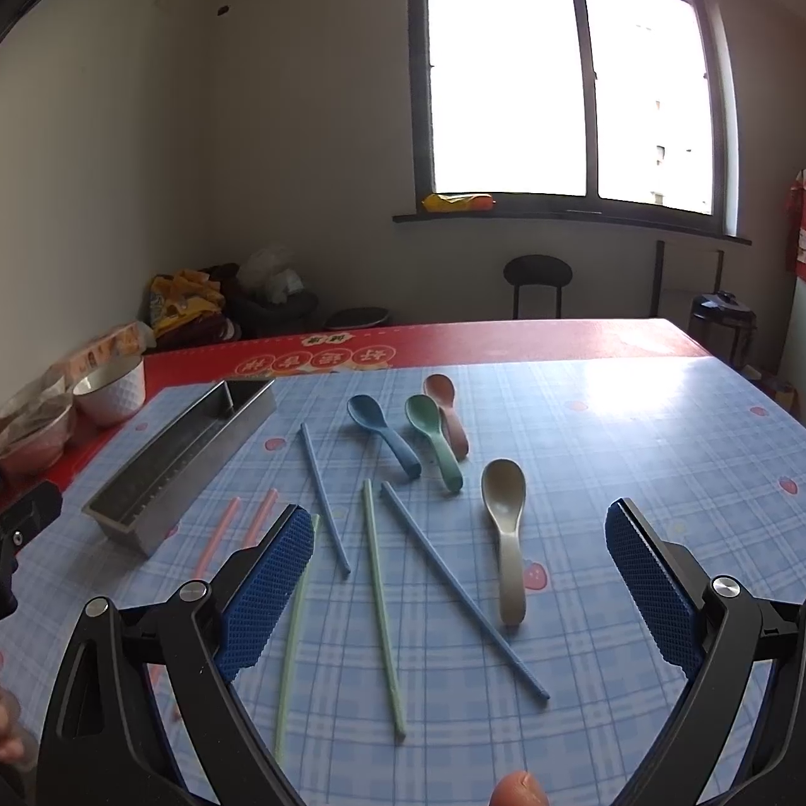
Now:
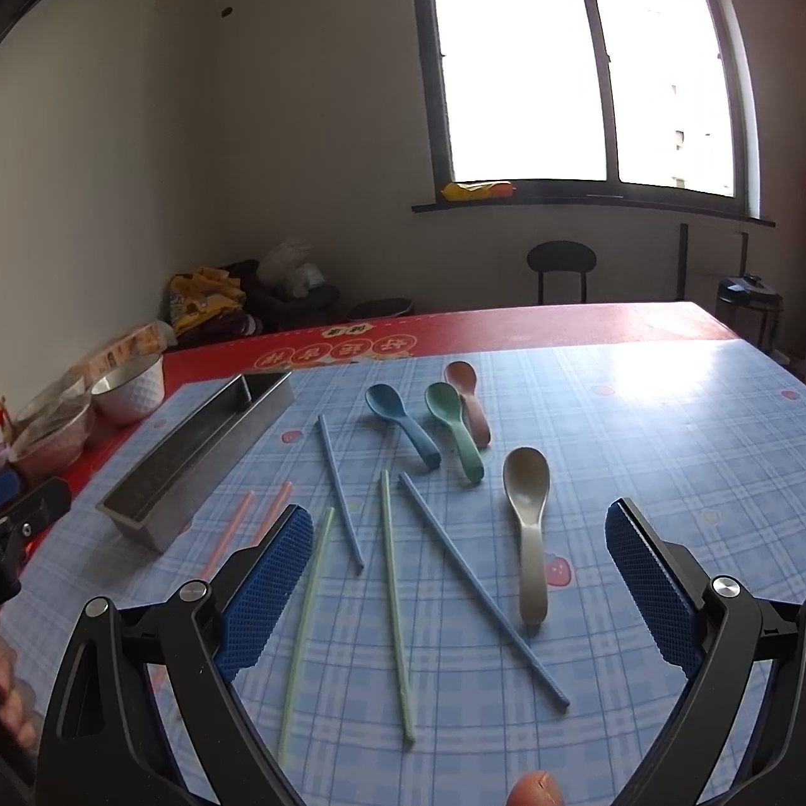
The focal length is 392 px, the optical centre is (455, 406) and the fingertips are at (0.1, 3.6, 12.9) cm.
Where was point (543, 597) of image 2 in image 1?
[521, 600]
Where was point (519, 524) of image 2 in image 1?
[497, 532]
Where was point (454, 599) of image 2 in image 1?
[437, 602]
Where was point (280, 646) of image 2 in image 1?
[272, 648]
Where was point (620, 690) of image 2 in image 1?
[596, 685]
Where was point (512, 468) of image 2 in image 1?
[490, 478]
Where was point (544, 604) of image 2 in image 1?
[522, 606]
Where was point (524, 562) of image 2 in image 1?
[503, 567]
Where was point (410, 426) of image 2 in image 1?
[391, 437]
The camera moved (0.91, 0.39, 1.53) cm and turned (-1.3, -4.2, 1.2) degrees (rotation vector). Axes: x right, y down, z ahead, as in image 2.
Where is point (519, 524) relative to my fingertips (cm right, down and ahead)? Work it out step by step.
Same point in image 1: (497, 532)
Lens distortion: small
With the camera's turn undone = (497, 532) rotated by (1.3, 4.2, -1.2) degrees = (529, 522)
Parallax in x = 529 - 519 = 10 px
Pixels from centre = 529 - 455 = 74 px
Depth = (focal length * move right - pixels from centre * move ahead) / parallax = (392 * 0.91 - 74 * 1.53) / 10 = (356.72 - 113.22) / 10 = 243.5 / 10 = 24.4 cm
Right of the camera ≈ 4.2 cm
Down from the camera ≈ 7.7 cm
From the fingertips = (right, down, depth) - fingertips = (4.2, 7.7, 24.4) - (0.1, 3.6, 12.9) = (4.1, 4.1, 11.5) cm
Is that point where the fingertips would close? no
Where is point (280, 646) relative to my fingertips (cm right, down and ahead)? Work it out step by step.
Same point in image 1: (272, 648)
Lens distortion: too large to triangulate
Depth by eye ≈ 19.1 cm
Right of the camera ≈ -10.8 cm
Down from the camera ≈ 14.9 cm
From the fingertips = (right, down, depth) - fingertips = (-10.8, 14.9, 19.1) - (0.1, 3.6, 12.9) = (-10.9, 11.3, 6.2) cm
Is that point where the fingertips would close? no
